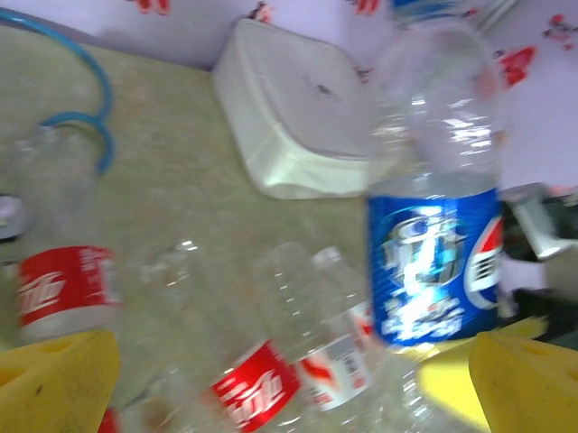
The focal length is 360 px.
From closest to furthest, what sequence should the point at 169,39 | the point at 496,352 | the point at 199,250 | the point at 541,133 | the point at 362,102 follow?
1. the point at 496,352
2. the point at 199,250
3. the point at 169,39
4. the point at 362,102
5. the point at 541,133

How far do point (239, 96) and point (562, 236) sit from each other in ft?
1.290

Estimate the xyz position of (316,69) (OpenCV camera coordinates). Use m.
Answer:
(0.042, -0.223, 0.536)

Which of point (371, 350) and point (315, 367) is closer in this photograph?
point (315, 367)

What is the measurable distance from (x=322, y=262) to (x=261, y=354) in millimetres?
196

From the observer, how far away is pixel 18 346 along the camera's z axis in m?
0.252

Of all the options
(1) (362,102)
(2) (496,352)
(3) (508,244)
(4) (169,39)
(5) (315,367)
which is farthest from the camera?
(1) (362,102)

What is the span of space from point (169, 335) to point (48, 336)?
0.102 metres

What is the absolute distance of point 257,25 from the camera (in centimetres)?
51.0

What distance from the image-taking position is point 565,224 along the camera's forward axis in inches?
7.39

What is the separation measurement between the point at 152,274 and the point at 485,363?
30.7 centimetres

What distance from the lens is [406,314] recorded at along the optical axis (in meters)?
0.171

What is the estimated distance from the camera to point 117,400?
268 mm

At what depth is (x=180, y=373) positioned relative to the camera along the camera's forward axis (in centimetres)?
30.1

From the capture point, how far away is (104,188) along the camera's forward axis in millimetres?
353

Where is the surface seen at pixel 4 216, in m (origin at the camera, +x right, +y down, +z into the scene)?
(-0.233, 0.001, 0.287)

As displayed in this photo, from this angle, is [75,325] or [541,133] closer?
[75,325]

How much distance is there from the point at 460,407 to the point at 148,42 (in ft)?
1.773

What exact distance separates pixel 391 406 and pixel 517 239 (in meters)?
0.276

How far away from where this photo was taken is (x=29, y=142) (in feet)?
1.103

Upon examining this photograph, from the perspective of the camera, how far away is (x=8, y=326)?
25.6 centimetres

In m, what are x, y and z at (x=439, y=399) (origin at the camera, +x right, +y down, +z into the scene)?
(0.074, 0.091, 0.174)

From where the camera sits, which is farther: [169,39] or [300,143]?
[169,39]
